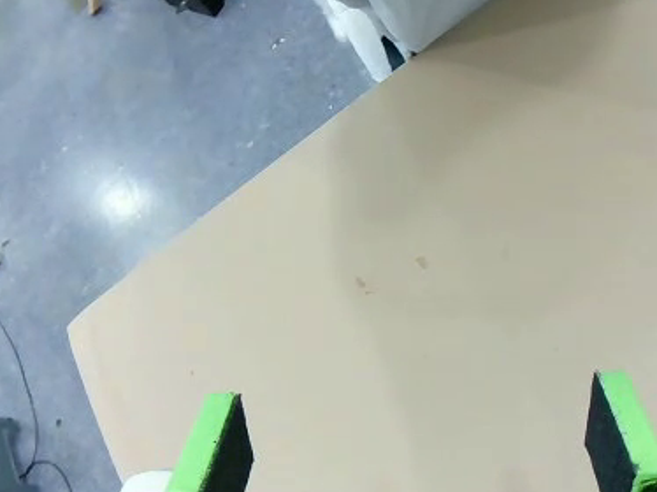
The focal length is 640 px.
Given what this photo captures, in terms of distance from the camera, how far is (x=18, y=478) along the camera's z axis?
168.0cm

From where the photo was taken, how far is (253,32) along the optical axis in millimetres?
1926

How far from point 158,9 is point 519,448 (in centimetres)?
210.9

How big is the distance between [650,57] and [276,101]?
1376mm

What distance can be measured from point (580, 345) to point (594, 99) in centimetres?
22.6

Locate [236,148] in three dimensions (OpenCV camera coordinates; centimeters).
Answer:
(-26.7, -27.8, 180.0)

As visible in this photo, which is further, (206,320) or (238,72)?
(238,72)

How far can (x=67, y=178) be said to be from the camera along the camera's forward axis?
203.9 centimetres

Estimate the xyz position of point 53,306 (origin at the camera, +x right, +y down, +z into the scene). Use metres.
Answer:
(-0.867, 0.203, 1.876)

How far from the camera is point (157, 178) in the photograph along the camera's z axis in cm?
187.9

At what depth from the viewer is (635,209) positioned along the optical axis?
492mm

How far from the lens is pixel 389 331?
54.6 cm

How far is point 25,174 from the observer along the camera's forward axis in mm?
2139

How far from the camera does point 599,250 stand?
49.5 centimetres

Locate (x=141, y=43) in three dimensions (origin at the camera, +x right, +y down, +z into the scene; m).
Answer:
(-0.676, -0.716, 2.125)

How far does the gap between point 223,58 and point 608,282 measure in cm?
168.0

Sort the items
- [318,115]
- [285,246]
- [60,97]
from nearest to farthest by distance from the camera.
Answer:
[285,246]
[318,115]
[60,97]

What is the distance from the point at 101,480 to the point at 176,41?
1.429 metres

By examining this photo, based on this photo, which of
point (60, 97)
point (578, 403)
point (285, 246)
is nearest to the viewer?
point (578, 403)

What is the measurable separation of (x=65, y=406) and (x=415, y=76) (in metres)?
1.557

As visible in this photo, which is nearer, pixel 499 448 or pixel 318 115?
pixel 499 448

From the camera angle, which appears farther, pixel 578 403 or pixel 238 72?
pixel 238 72

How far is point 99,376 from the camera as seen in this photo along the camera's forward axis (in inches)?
25.57
